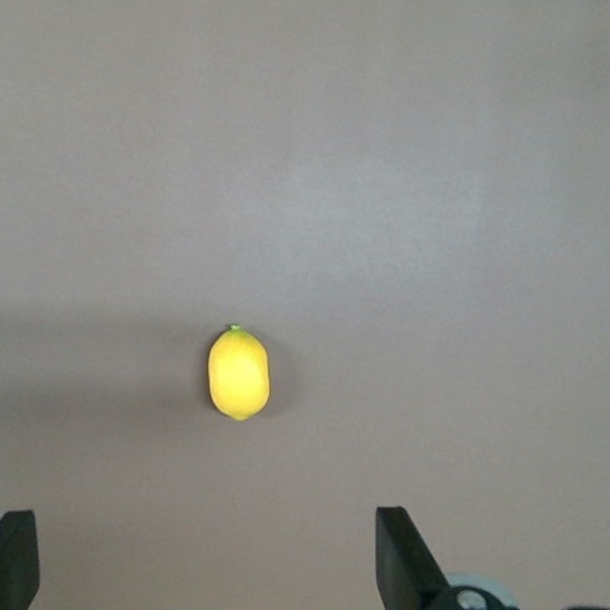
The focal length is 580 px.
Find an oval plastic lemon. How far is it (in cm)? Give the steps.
Pixel: (237, 356)
Opposite edges: (238, 326), (238, 420)
Apparent size = 420 - 326 = 94 px
True size ≈ 9.1 cm
Distance from the camera = focal length * true size / apparent size = 580 * 9.1 / 94 = 56.1 cm
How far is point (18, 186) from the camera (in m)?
0.596
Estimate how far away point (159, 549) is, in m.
0.624
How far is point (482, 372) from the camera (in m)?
0.603
